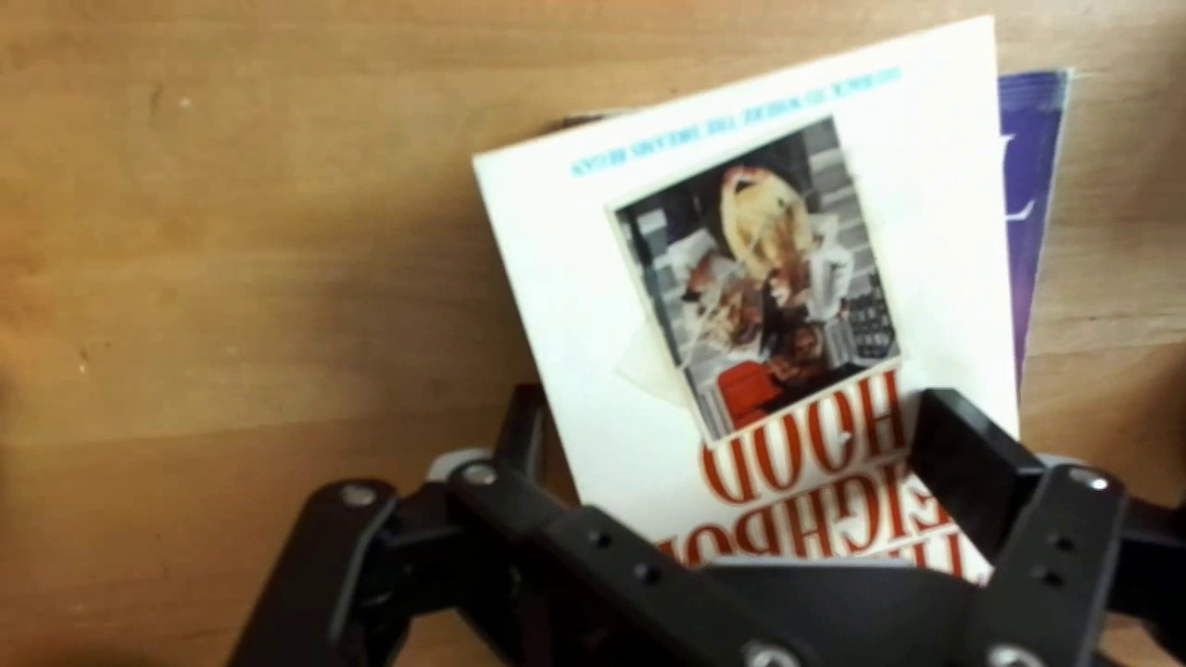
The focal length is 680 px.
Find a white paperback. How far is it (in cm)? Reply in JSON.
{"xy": [751, 232], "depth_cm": 13.9}
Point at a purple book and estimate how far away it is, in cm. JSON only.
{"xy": [1031, 89], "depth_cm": 14.8}
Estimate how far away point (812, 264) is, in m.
0.142
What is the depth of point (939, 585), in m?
0.093
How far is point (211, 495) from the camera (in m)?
0.194
